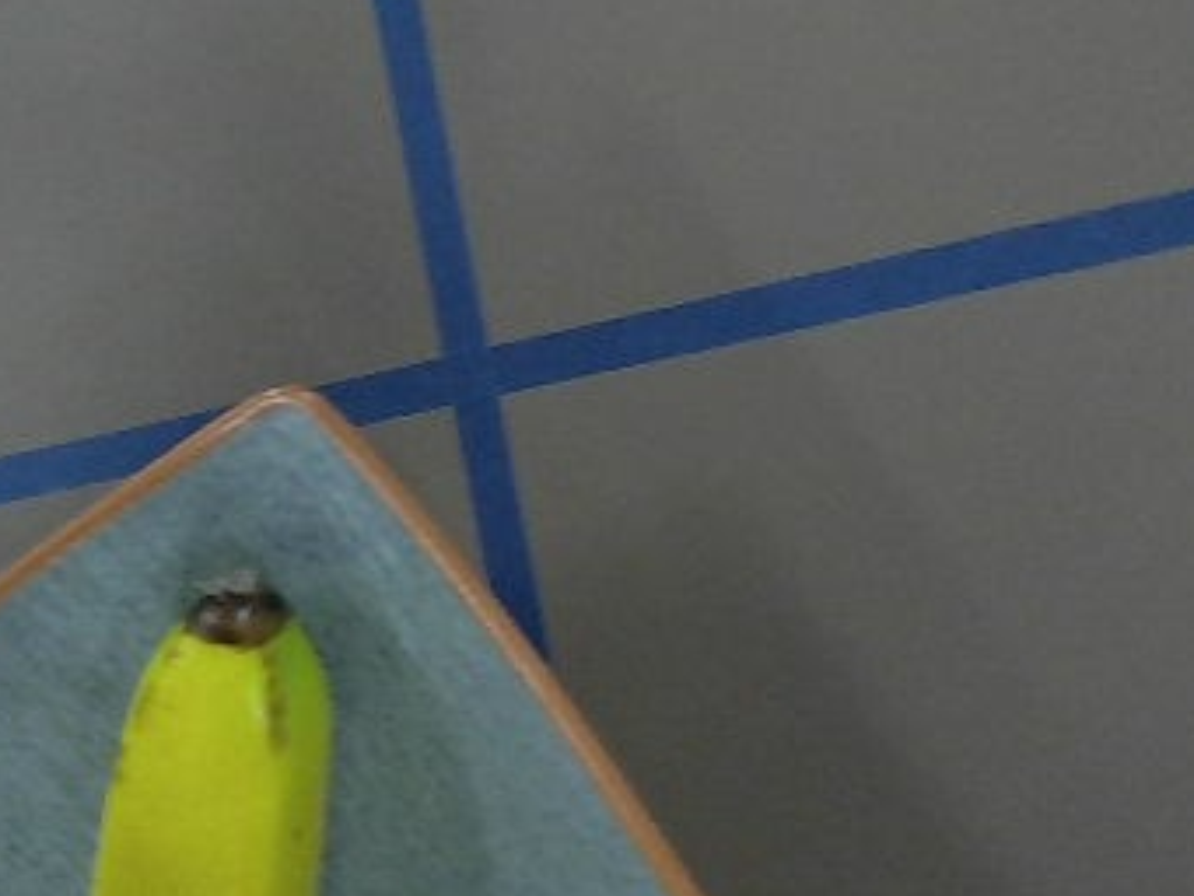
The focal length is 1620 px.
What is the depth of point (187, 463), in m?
0.283
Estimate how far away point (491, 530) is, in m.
0.333
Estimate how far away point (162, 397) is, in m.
0.354
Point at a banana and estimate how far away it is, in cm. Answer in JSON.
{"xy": [215, 820], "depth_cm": 26.9}
